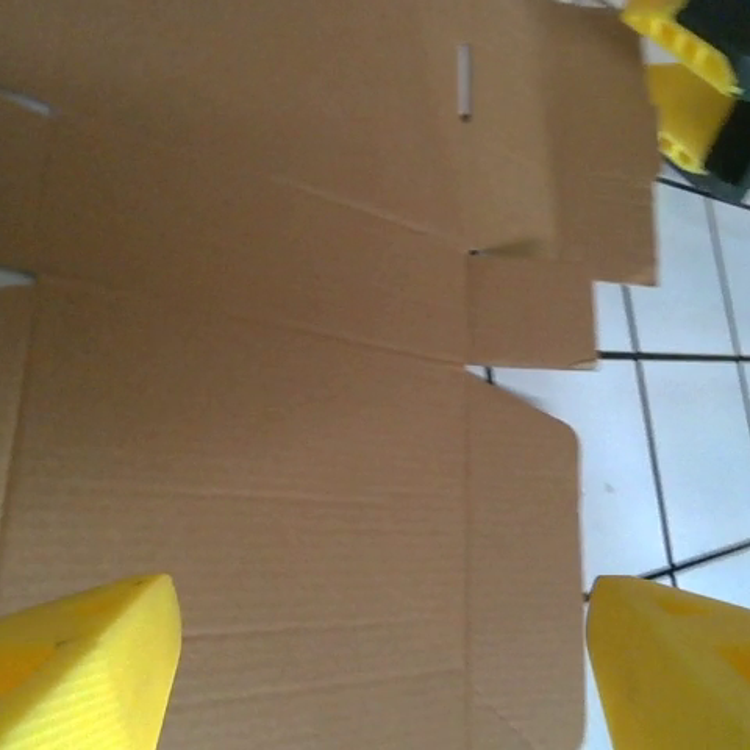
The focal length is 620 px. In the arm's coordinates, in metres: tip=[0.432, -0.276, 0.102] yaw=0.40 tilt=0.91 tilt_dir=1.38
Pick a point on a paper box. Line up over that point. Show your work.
Paper box: pixel (267, 391)
Going straight down, the gripper lands at: (186, 576)
Error right in the image: about 0.020 m
Error up in the image: about 0.053 m
Image right, in the arm's axes = (cos(yaw), sin(yaw)) = (cos(0.40), sin(0.40)) = (0.921, 0.389)
Image up, in the arm's axes = (-sin(yaw), cos(yaw)) = (-0.389, 0.921)
Move = error right * image right + error up * image up = 0.020 * (0.921, 0.389) + 0.053 * (-0.389, 0.921) = (-0.002, 0.057) m
Goal = tip + move = (0.432, -0.276) + (-0.002, 0.057) = (0.430, -0.219) m
Length of the move = sqrt((-0.002)^2 + 0.057^2) = 0.057 m
Lined up before the move (within 0.02 m)? 0.057 >= 0.02, so no
